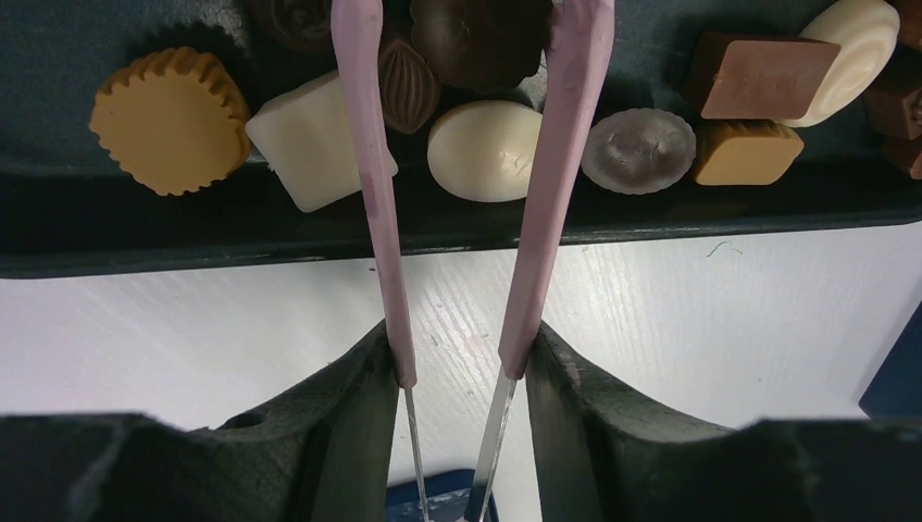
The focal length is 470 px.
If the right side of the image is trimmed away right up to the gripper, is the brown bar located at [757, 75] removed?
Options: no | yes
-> yes
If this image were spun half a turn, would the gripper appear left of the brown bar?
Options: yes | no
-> no
